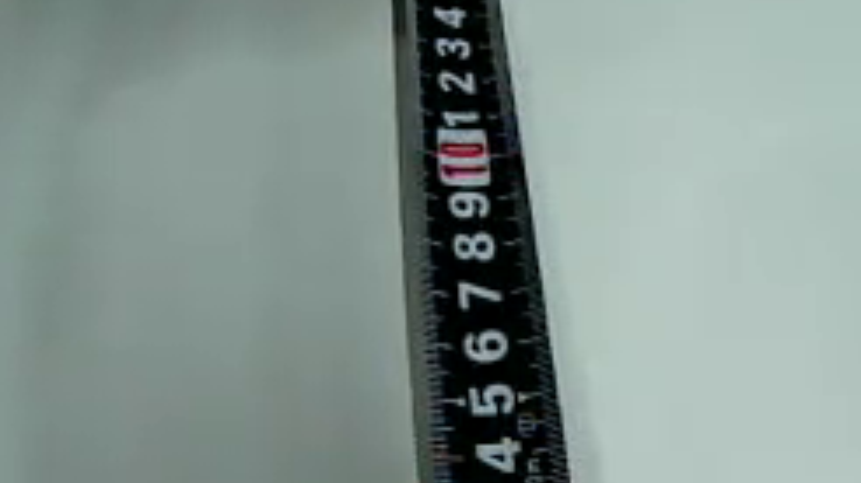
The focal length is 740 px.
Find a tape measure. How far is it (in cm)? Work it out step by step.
Position in the image: (491, 418)
Opposite edges: (412, 295), (540, 278)
Span in pixels = √((540 − 412)² + (295 − 278)²) = 129 px
Actual span ≈ 2.2 cm
Distance = focal length × actual span / span in pixels = 740 × 2.2 / 129 = 12.6 cm
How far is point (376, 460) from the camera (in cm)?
13.7
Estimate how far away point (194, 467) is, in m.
0.137
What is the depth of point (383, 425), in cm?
13.9
